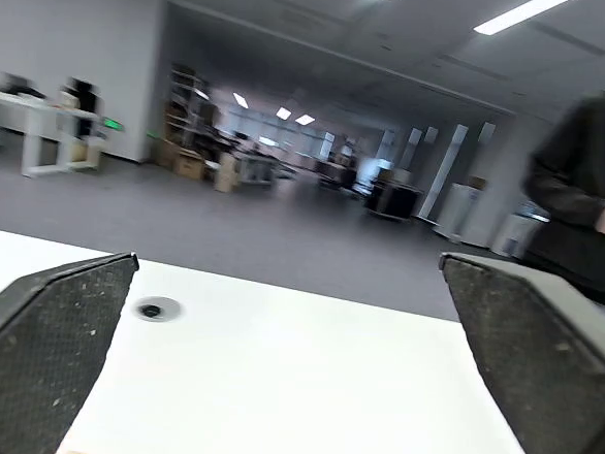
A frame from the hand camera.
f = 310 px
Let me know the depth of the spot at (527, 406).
The depth is 69 mm.
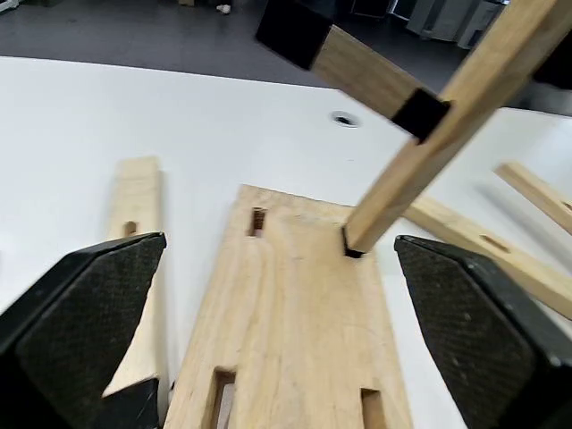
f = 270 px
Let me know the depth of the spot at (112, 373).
The depth is 74 mm.
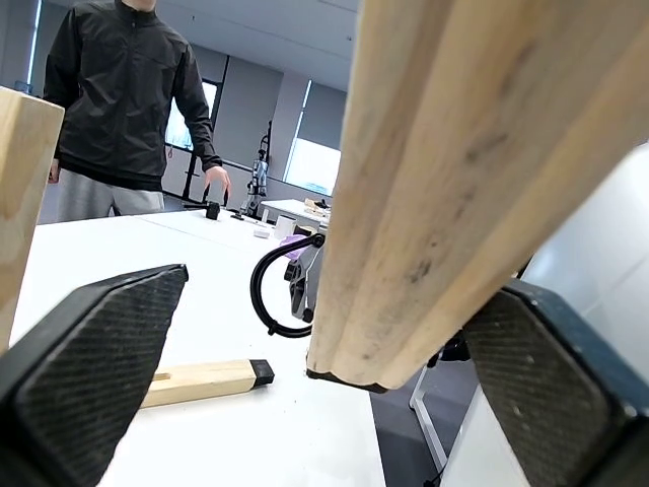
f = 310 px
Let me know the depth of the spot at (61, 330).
The depth is 66 mm.
